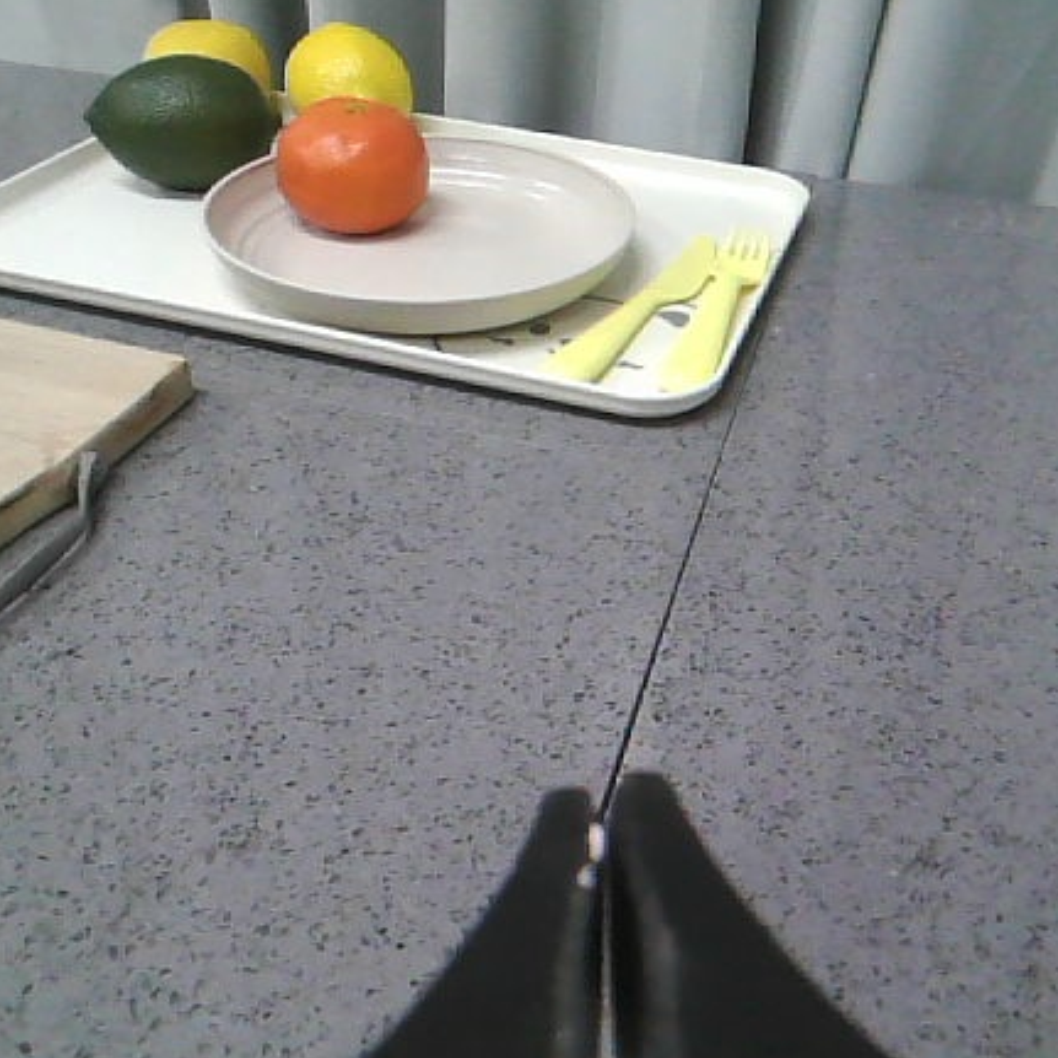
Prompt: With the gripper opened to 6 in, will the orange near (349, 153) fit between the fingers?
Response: yes

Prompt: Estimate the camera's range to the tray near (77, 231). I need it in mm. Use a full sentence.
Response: The z-distance from the camera to the tray near (77, 231) is 588 mm.

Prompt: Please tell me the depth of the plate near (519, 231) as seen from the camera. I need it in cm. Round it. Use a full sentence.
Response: Relative to the camera, the plate near (519, 231) sits at a depth of 61 cm.

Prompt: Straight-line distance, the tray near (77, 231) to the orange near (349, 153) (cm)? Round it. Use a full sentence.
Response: The estimated distance from the orange near (349, 153) to the tray near (77, 231) is 14 cm.

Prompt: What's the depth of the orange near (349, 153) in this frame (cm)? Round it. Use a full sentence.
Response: The distance from the camera to the orange near (349, 153) is 56 cm.

